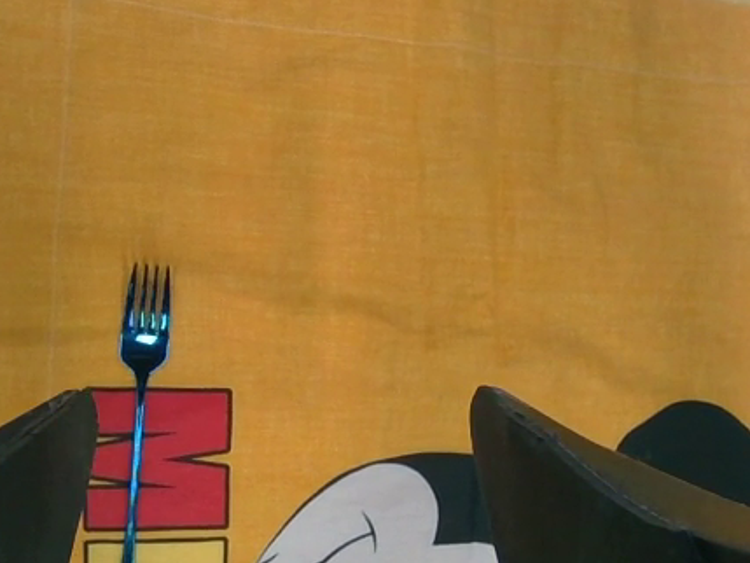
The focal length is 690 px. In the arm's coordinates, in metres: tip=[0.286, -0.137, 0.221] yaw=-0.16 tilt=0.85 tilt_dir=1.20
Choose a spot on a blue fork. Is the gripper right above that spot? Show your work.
Blue fork: pixel (138, 439)
Where the gripper would land: (193, 338)
Gap right in the image ≈ -0.028 m
Gap up in the image ≈ -0.052 m
Image right, in the arm's axes = (cos(yaw), sin(yaw)) = (cos(-0.16), sin(-0.16)) = (0.987, -0.159)
Image up, in the arm's axes = (-sin(yaw), cos(yaw)) = (0.159, 0.987)
Move = gap right × image right + gap up × image up = -0.028 × (0.987, -0.159) + (-0.052) × (0.159, 0.987) = (-0.036, -0.047) m
Target = tip + move = (0.286, -0.137) + (-0.036, -0.047) = (0.250, -0.184) m
Length of the move = √((-0.036)² + (-0.047)²) = 0.059 m
Lined up (within 0.02 m)? 0.059 ≥ 0.02, so no
